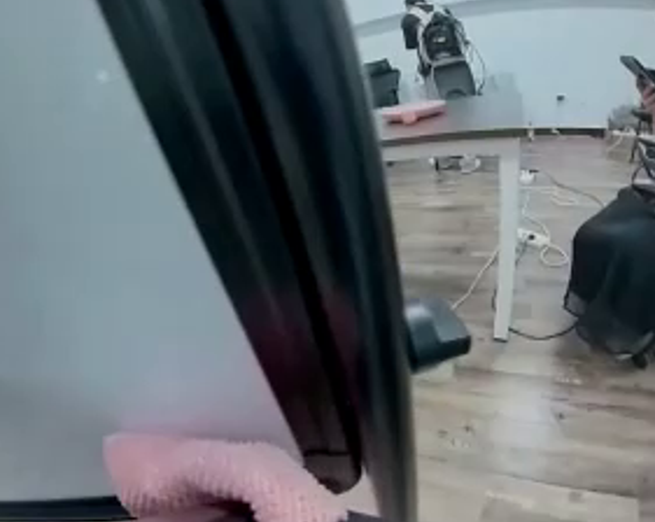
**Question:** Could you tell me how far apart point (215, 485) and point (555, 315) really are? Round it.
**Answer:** about 151 centimeters

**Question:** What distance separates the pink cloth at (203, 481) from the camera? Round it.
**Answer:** about 8 centimeters

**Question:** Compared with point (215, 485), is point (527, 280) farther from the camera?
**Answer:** yes

